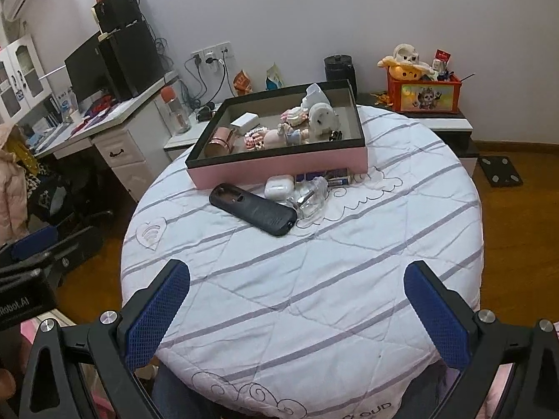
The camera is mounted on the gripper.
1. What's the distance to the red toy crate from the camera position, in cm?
about 95.6cm
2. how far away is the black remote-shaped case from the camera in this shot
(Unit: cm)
about 33.7cm
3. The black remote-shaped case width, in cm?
about 4.1cm
